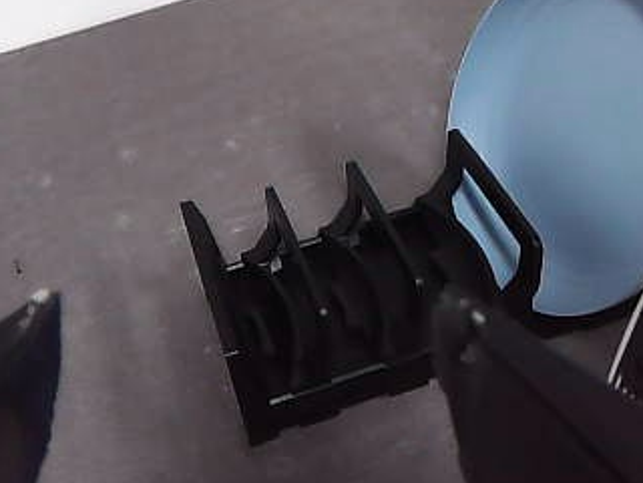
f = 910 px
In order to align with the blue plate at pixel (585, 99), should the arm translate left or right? Right
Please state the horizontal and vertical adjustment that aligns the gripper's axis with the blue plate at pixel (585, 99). Right by 18.8 centimeters; down by 8.8 centimeters
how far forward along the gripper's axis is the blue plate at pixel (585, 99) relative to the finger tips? 37.3 centimeters
